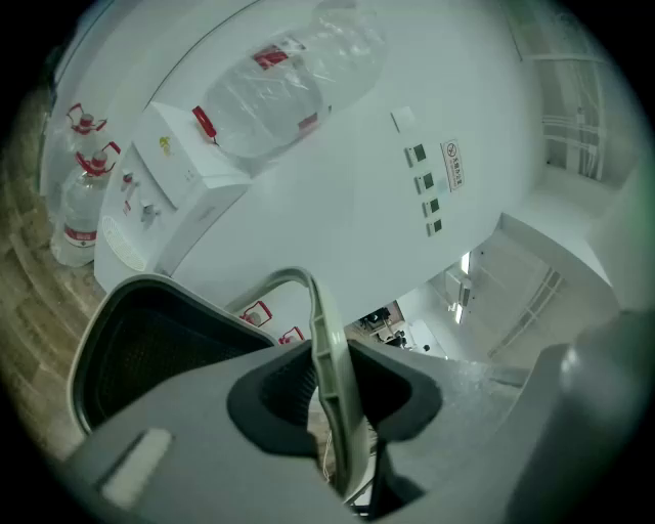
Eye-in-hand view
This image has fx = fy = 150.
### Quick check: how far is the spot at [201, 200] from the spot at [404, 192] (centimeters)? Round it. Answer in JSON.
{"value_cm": 68}

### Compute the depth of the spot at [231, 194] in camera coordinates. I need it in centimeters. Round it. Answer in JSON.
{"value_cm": 39}

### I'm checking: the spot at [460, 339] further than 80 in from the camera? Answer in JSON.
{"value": true}

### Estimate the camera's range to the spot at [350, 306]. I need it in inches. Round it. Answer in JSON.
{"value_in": 36}

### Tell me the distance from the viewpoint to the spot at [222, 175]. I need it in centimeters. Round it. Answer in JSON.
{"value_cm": 27}

